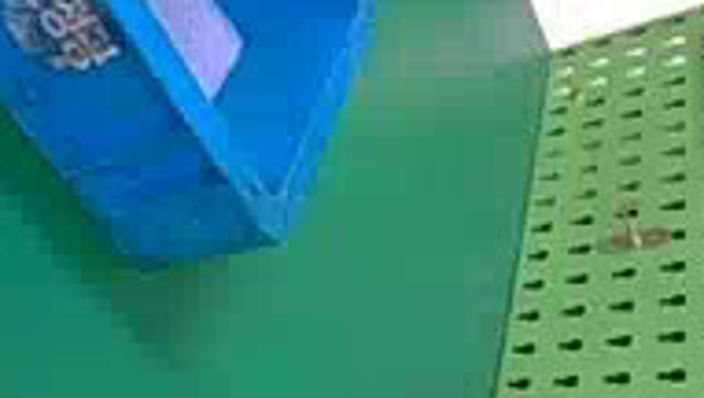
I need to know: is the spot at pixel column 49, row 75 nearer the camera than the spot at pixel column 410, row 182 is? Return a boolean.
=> true
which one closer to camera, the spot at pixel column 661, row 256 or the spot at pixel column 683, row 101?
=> the spot at pixel column 661, row 256
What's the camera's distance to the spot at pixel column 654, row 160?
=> around 43.8 inches
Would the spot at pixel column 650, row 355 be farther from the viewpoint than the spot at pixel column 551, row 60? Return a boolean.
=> false
